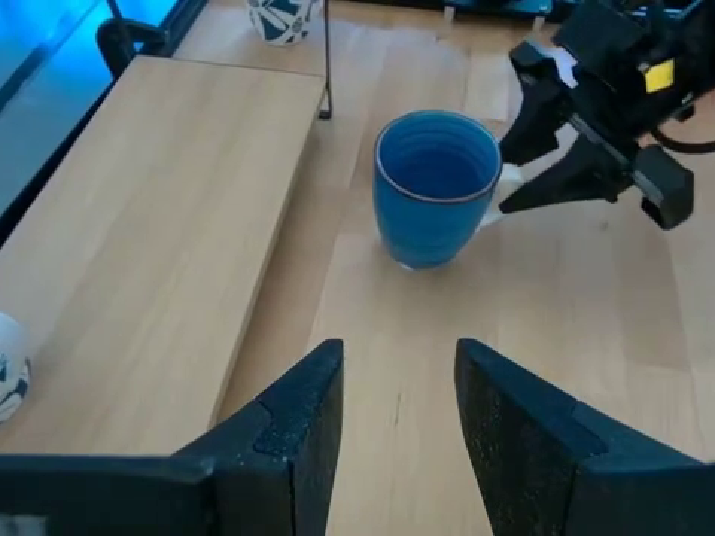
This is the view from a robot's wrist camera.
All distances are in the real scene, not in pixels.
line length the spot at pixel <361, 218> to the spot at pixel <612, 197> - 19.9 cm
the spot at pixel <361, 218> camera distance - 43.1 cm
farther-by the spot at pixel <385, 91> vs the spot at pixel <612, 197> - 17.7 cm
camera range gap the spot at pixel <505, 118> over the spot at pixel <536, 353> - 14.0 cm
